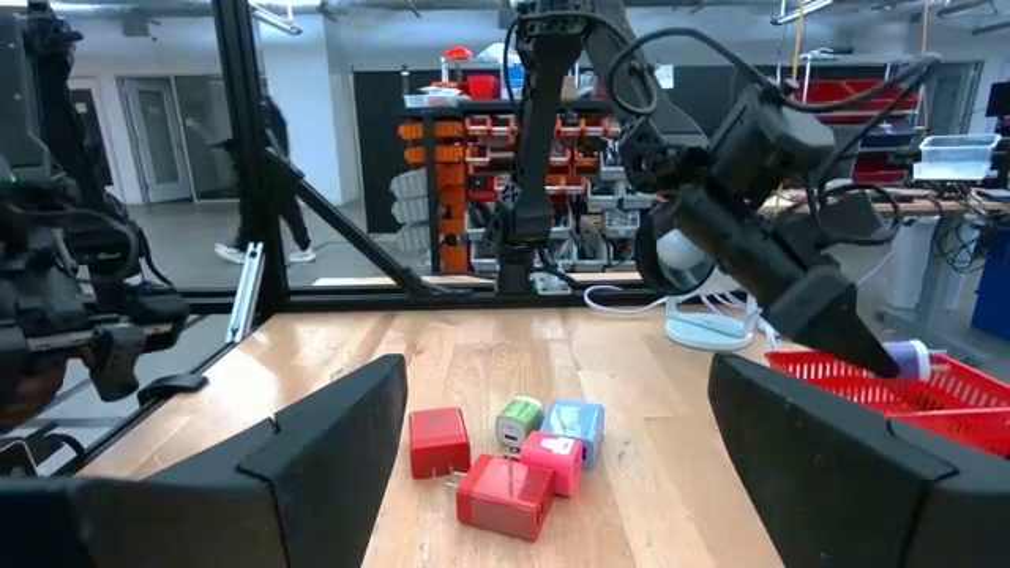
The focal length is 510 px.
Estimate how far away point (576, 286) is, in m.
0.770
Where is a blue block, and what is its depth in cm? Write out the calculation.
Location: (573, 418)
Opposite edges: (541, 425), (600, 438)
Size in the image = √((600 - 541)² + (438 - 425)²) = 60 px
Real size ≈ 4.6 cm
Depth = focal length · real size / size in the image = 510 · 4.6 / 60 = 39.1 cm
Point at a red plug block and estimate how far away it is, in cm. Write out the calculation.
Location: (439, 440)
Opposite edges: (409, 445), (467, 440)
Size in the image = √((467 - 409)² + (445 - 440)²) = 58 px
Real size ≈ 4.3 cm
Depth = focal length · real size / size in the image = 510 · 4.3 / 58 = 37.8 cm
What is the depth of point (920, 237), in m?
2.654
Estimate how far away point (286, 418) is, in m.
0.073
